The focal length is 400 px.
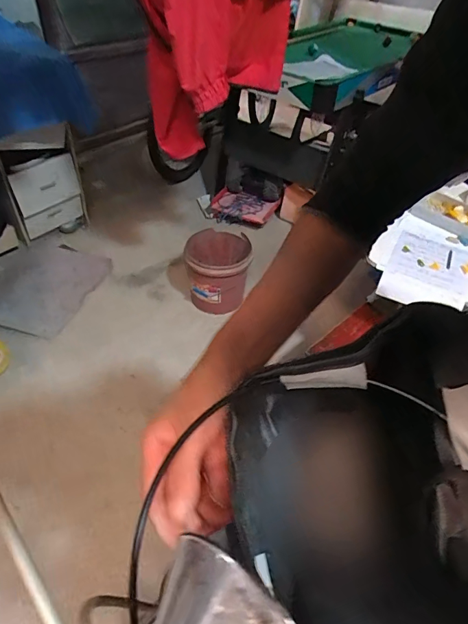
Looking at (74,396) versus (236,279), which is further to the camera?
(236,279)

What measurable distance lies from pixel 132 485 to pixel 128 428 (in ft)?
0.619

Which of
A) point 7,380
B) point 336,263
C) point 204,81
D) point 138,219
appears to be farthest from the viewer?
point 138,219

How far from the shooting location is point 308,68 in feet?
5.209

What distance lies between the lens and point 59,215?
6.743 ft

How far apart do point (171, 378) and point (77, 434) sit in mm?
365

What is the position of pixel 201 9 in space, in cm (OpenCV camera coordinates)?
(-6.7, -62.1, 82.2)

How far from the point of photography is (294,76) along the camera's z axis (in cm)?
157.2

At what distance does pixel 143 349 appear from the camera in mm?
1539

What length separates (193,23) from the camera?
2.731 feet

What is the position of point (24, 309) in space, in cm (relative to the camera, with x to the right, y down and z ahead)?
(-82.3, -0.9, 157.3)

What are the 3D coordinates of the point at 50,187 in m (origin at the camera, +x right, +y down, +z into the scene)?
(-0.866, -0.588, 1.890)

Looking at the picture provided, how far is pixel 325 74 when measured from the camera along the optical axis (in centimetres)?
162.1

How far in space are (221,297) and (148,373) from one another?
420 millimetres

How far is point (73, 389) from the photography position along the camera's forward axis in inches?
53.76

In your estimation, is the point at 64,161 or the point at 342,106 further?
the point at 64,161

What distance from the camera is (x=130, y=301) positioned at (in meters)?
1.705

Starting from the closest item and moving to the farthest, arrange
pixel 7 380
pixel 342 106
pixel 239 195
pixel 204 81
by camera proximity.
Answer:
1. pixel 204 81
2. pixel 7 380
3. pixel 342 106
4. pixel 239 195

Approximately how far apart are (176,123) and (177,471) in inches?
43.69

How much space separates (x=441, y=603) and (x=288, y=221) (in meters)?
2.144

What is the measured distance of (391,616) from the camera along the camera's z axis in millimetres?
272

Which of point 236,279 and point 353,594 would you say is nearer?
point 353,594

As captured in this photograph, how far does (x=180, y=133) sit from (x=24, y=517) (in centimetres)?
113.5
